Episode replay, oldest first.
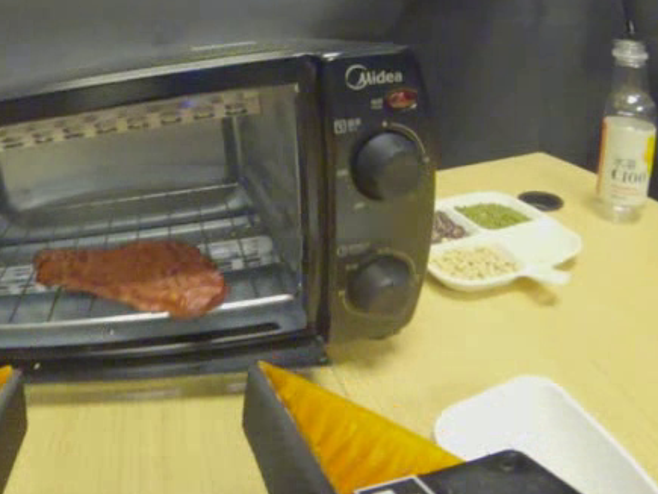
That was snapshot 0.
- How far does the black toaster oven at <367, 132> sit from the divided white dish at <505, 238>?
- 24.4 cm
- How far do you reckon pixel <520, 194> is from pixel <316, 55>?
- 40.3 cm
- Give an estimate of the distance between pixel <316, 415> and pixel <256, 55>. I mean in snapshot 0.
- 16.7 cm
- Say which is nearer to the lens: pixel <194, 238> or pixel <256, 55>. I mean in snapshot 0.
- pixel <256, 55>
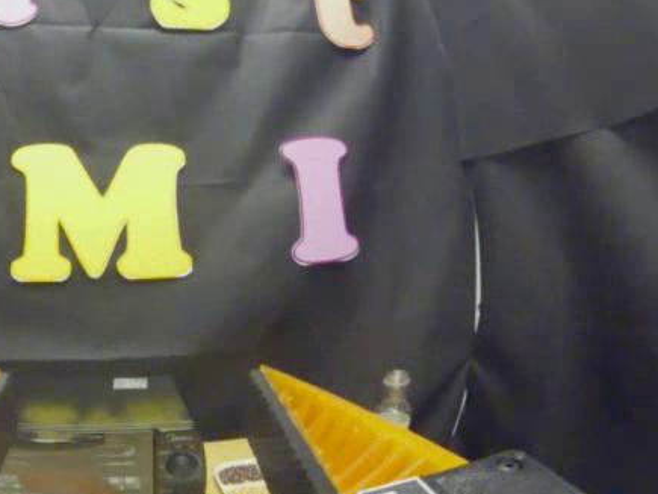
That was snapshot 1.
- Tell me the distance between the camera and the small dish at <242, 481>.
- 66.9 cm
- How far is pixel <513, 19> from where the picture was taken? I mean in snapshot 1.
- 98.4 cm
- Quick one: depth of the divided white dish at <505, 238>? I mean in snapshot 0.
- 41.0 cm
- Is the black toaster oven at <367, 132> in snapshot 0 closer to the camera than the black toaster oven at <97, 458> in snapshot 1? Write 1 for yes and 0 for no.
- 1
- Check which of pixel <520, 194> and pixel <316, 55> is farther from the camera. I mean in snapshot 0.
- pixel <520, 194>
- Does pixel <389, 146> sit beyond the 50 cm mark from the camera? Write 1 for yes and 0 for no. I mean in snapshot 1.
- 1
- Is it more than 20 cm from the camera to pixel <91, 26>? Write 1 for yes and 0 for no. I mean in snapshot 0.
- 1
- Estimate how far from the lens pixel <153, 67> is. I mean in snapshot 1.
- 91.1 cm
